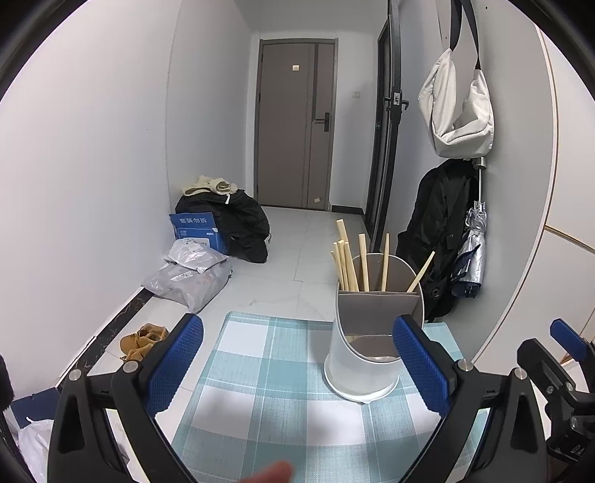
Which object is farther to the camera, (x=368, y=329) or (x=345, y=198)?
(x=345, y=198)

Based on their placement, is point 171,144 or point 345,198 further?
point 345,198

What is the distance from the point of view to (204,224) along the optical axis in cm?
120.6

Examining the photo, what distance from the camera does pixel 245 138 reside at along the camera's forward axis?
2.30 meters

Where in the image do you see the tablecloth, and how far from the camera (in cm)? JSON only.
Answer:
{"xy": [266, 407], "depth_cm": 24.3}

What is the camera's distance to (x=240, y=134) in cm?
213.1

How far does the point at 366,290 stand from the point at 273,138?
2404mm

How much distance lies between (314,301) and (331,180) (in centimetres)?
166.0

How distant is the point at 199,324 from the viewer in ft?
0.33

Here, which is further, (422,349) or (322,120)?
(322,120)

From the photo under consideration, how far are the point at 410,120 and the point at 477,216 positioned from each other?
719 millimetres

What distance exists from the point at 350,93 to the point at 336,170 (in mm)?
885

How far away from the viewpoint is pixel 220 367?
29.5 cm

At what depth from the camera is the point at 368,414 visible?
0.23 m

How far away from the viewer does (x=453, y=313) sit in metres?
0.52

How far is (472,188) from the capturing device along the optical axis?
1.398 ft

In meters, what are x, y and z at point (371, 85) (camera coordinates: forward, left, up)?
(1.914, -0.768, 1.638)

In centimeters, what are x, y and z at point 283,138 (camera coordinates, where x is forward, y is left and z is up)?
(232.5, 15.4, 111.7)
